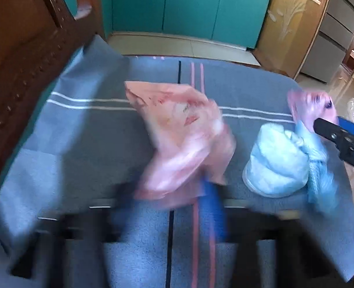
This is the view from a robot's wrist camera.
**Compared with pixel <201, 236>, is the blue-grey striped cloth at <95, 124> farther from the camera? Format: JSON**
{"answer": true}

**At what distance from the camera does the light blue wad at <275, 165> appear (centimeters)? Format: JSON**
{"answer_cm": 12.4}

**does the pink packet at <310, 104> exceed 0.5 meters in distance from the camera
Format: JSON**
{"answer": false}

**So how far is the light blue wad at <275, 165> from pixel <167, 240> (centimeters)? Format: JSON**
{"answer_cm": 10.3}

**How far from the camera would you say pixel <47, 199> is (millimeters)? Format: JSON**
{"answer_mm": 129}

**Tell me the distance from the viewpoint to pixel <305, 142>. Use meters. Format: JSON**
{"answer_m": 0.174}

